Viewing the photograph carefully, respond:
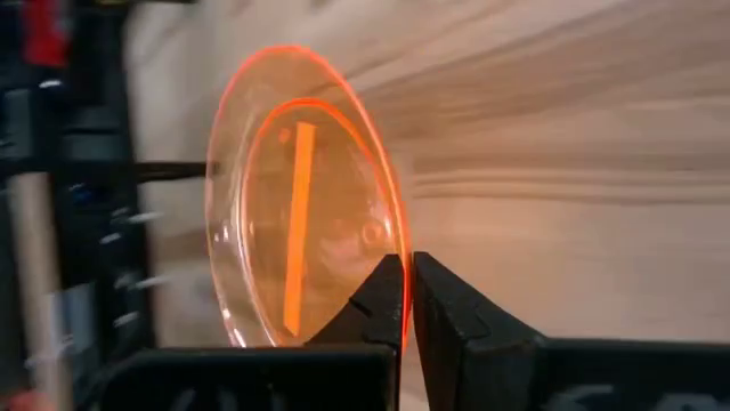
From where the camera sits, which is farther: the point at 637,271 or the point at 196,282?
the point at 196,282

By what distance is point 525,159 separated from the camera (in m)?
0.142

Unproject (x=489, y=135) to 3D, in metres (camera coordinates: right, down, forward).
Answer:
(0.049, -0.029, 0.152)

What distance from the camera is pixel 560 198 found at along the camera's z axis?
0.134m

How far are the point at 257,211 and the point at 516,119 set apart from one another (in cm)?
12.2

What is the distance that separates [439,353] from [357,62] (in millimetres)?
173

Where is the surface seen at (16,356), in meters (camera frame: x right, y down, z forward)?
(-0.267, 0.113, 0.277)

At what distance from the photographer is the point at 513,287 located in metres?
0.150

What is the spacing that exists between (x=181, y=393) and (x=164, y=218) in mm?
570

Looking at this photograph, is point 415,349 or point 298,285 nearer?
point 298,285

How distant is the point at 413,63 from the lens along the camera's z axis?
0.584 feet

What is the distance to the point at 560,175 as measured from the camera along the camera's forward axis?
5.26 inches

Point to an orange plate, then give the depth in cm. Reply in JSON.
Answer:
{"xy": [303, 195], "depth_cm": 16.0}

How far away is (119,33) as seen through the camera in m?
0.604

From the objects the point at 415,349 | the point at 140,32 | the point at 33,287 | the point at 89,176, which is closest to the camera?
the point at 415,349

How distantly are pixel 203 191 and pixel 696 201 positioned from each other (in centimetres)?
40.7

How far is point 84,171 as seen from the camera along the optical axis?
29.2 centimetres

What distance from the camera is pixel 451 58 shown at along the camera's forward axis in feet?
0.533
